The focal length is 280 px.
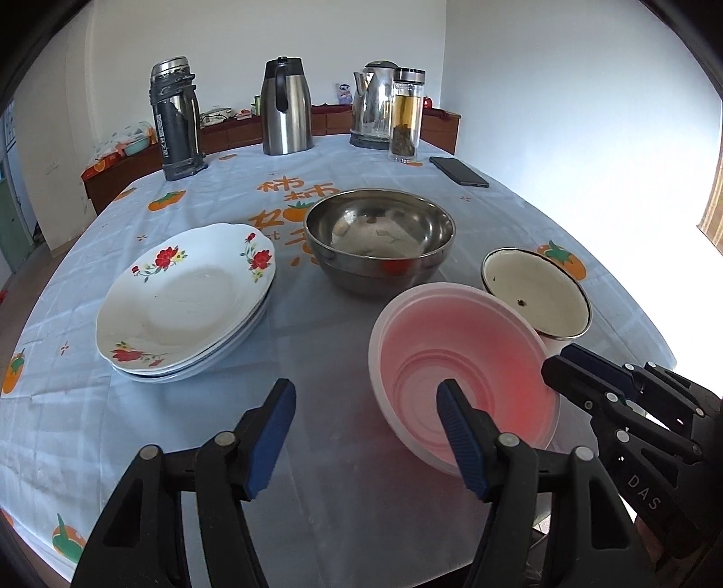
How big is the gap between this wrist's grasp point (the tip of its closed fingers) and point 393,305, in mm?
48

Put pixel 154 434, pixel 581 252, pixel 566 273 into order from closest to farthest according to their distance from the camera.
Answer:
pixel 154 434 < pixel 566 273 < pixel 581 252

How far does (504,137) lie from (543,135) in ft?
1.315

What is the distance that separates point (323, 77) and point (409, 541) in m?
2.834

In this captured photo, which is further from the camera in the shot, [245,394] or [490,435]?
[245,394]

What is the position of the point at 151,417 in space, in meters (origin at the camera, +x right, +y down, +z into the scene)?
(-0.156, 0.078, 0.148)

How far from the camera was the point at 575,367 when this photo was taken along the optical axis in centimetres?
11.2

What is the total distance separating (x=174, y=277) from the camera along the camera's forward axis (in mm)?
227

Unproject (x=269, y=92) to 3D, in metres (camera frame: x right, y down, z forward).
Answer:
(-0.219, -0.503, 0.464)

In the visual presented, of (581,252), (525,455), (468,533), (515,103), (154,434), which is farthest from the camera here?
(515,103)

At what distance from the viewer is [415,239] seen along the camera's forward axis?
0.247m

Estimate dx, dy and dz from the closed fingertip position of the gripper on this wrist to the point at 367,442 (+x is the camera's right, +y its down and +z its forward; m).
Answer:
(0.002, 0.044, 0.024)

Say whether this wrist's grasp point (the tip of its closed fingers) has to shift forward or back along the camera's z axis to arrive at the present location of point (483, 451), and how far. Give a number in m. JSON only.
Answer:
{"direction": "back", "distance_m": 0.061}

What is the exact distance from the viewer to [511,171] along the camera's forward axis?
1633 millimetres

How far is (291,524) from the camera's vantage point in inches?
4.58

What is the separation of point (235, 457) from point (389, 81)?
0.749 metres

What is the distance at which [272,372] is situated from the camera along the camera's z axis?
0.607 ft

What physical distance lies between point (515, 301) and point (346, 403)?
0.187m

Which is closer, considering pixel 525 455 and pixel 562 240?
pixel 525 455

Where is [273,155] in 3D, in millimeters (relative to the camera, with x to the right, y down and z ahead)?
(-224, -382, 577)

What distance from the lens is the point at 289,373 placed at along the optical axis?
185 millimetres

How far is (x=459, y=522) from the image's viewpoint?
118mm

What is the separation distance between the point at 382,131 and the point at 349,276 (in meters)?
0.581

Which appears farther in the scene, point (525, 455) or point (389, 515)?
point (389, 515)

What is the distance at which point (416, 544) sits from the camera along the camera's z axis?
110 millimetres

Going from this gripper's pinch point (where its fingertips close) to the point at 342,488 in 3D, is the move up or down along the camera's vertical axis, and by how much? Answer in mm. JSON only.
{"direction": "down", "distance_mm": 65}

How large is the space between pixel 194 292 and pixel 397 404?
19.7 centimetres
